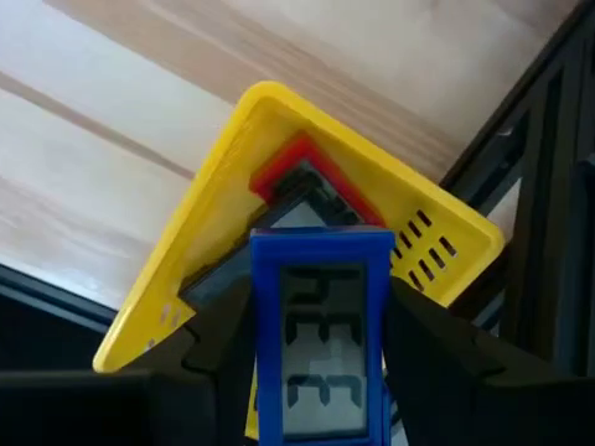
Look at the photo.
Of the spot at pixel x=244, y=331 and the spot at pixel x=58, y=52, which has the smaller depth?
The spot at pixel x=244, y=331, it seems.
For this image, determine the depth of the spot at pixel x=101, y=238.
It's about 8.5 in away.
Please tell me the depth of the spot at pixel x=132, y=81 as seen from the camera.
Estimated at 7.1 in.
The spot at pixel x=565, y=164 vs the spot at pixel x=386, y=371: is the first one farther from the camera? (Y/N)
Y
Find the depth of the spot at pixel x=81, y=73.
Around 7.0 in.
